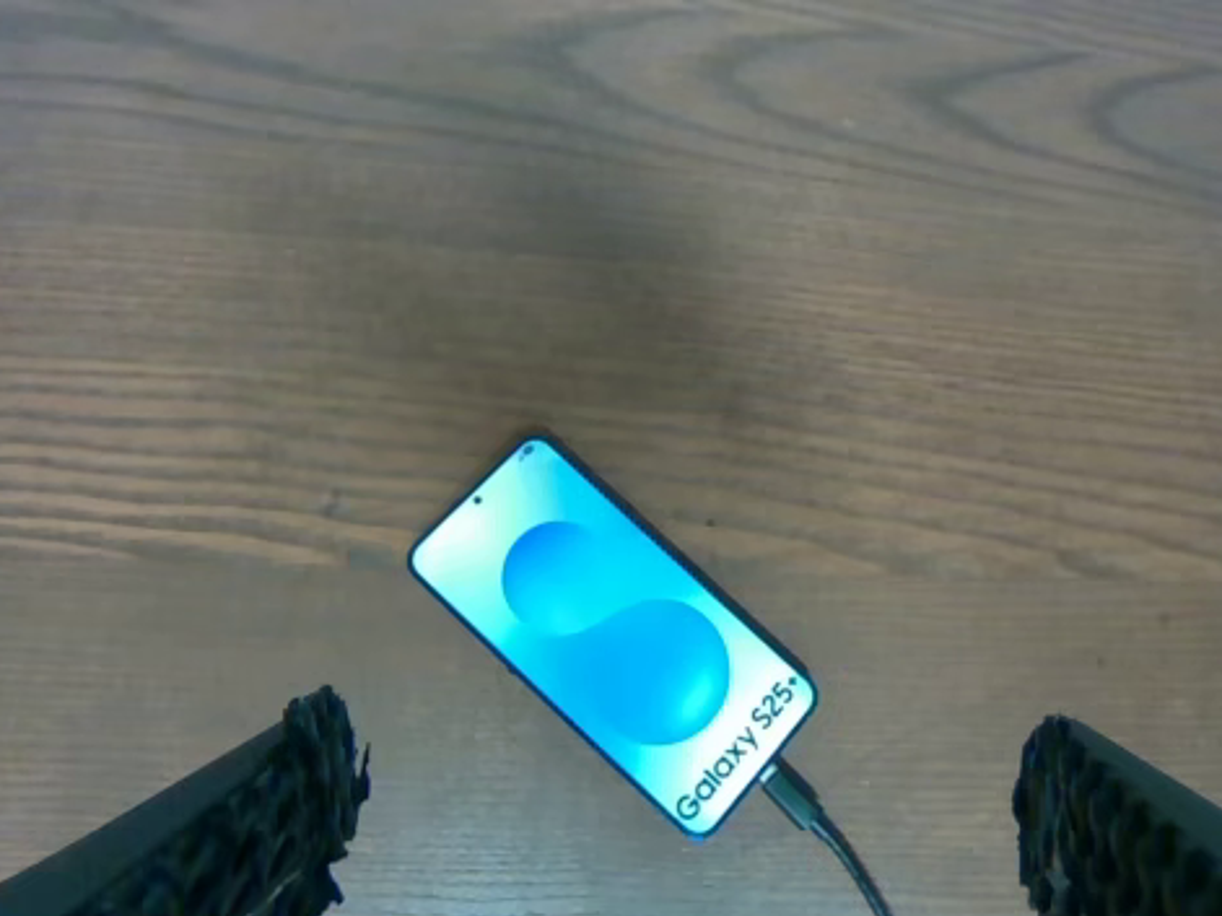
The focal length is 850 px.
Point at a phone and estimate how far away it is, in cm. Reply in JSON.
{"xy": [657, 665], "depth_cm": 32.4}
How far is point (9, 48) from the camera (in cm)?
37.0
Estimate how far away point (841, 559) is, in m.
0.356
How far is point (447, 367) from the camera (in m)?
0.356
